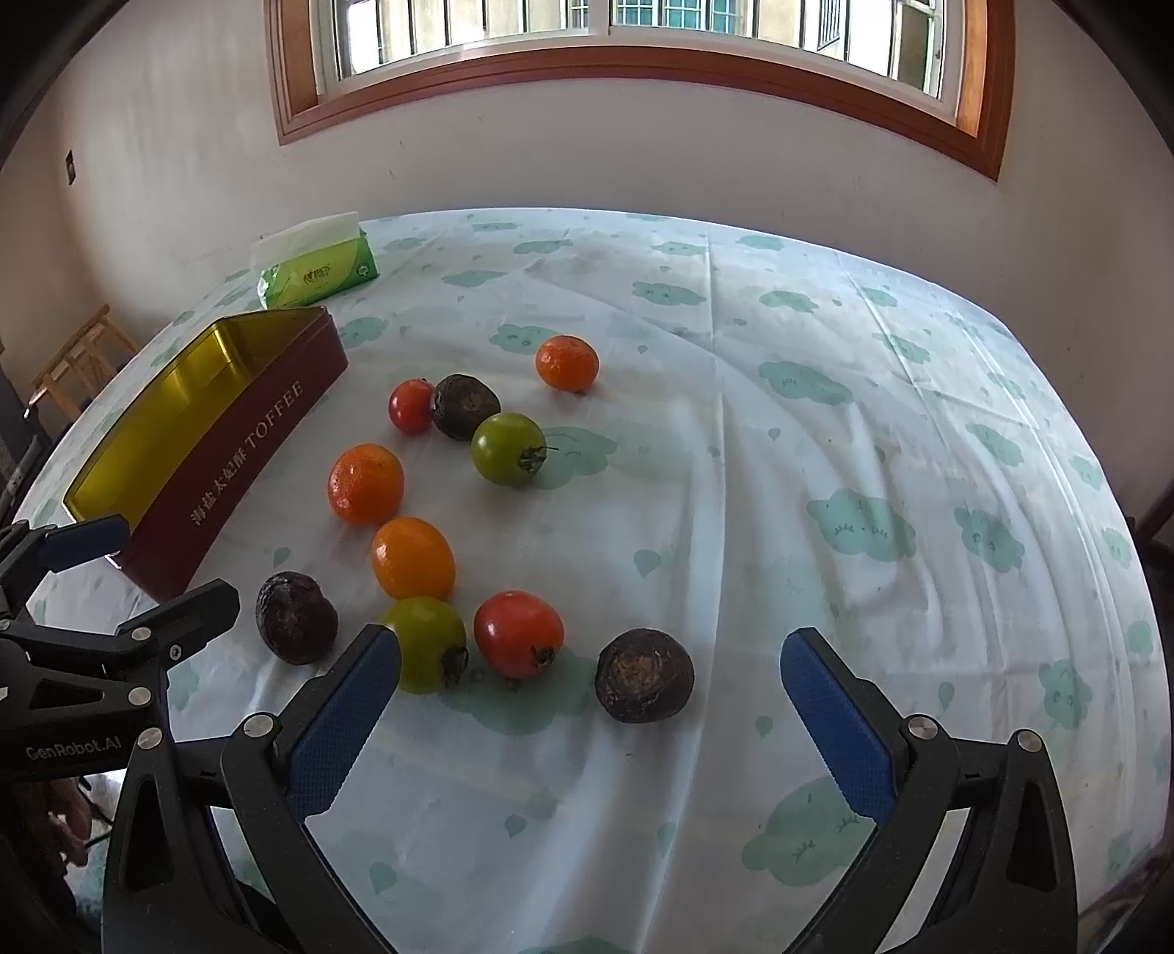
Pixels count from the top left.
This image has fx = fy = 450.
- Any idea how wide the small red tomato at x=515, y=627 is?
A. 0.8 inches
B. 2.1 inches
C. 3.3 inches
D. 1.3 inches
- D. 1.3 inches
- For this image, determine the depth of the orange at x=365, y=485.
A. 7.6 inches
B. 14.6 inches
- A. 7.6 inches
